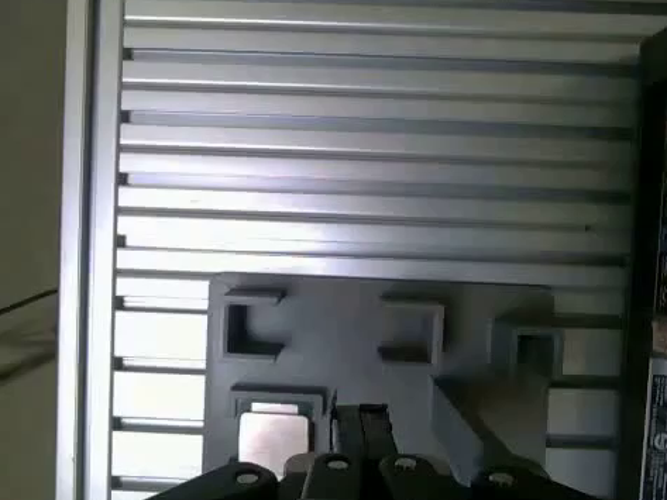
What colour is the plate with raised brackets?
The plate is dark grey.
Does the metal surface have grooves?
Yes, it does.
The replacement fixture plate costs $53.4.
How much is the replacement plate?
$53.4
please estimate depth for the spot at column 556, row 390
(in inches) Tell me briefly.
About 14.2 inches.
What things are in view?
A slotted metal bed, a grey fixture plate with raised brackets, a shiny square piece and a dark gripper are in view.
